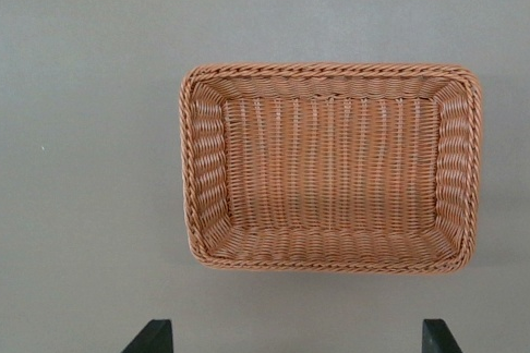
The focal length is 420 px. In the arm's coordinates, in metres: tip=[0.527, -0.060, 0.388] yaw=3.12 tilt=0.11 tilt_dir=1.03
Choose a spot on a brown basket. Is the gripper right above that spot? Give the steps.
Brown basket: pixel (335, 167)
Going straight down, the gripper lands at: (334, 161)
Offset right in the picture ≈ 0.002 m
Offset up in the picture ≈ -0.008 m
Picture right, in the arm's axes = (cos(yaw), sin(yaw)) = (cos(3.12), sin(3.12)) = (-1.000, 0.022)
Picture up, in the arm's axes = (-sin(yaw), cos(yaw)) = (-0.022, -1.000)
Move = offset right * picture right + offset up * picture up = 0.002 * (-1.000, 0.022) + (-0.008) * (-0.022, -1.000) = (-0.002, 0.008) m
Target = tip + move = (0.527, -0.060) + (-0.002, 0.008) = (0.525, -0.052) m
Distance to move = sqrt((-0.002)^2 + 0.008^2) = 0.008 m
Lined up (within 0.02 m)? 0.008 < 0.02, so yes
